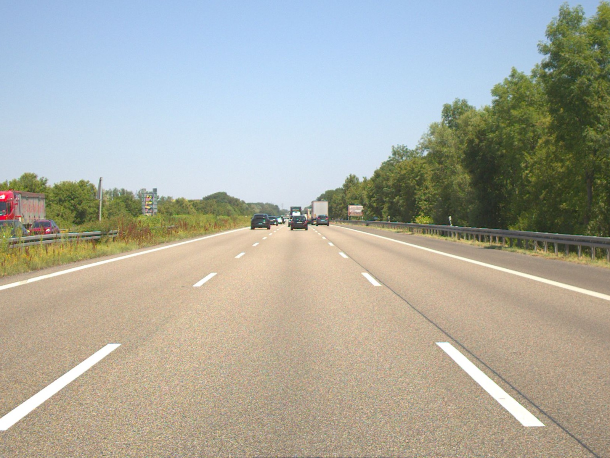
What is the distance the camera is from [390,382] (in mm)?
11662

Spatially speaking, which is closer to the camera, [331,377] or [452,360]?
[331,377]

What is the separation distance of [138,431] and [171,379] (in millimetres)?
2825

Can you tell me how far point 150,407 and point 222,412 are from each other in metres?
0.63

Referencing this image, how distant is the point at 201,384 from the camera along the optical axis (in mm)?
11526

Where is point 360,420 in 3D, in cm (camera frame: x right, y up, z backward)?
(40, -138, -950)

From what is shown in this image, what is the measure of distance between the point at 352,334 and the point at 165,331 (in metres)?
2.39

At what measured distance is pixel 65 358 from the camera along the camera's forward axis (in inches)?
537

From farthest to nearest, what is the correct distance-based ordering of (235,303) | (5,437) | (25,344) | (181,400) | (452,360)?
(235,303), (25,344), (452,360), (181,400), (5,437)

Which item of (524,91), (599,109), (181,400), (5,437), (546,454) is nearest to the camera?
(546,454)

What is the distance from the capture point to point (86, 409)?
32.6 ft

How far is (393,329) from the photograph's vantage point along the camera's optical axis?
1702cm

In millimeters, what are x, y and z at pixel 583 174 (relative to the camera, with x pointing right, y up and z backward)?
(12141, 2350, -56917)

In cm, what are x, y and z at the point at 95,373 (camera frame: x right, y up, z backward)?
(-198, -136, -1238)

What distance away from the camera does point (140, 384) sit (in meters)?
11.5

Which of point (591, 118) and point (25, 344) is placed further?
point (591, 118)

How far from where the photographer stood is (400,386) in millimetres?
11582

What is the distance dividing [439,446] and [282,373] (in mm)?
3936

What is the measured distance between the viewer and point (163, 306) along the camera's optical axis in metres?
20.5

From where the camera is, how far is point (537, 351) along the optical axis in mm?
14264

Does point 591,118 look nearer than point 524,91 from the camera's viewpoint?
Yes

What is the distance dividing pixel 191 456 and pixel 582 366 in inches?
229

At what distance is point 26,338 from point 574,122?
132 ft
